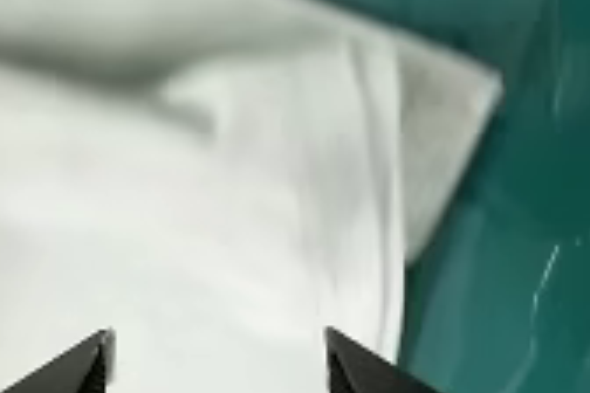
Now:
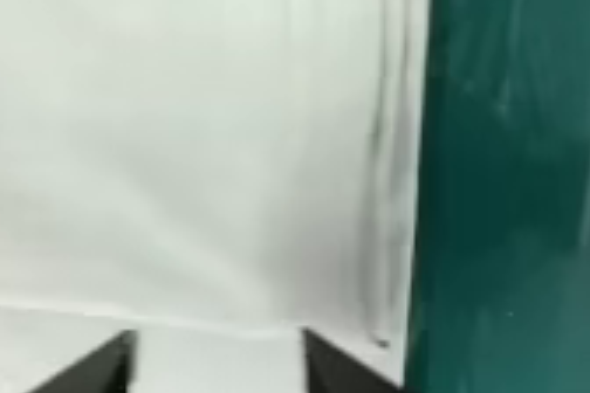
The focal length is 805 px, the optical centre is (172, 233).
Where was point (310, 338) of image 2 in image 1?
on the gripper
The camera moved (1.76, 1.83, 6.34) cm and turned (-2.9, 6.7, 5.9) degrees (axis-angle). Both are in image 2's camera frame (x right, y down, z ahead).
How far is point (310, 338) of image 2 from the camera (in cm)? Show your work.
Same point in image 1: it moves with the camera, so can't triangulate
Depth ~ 16.0 cm
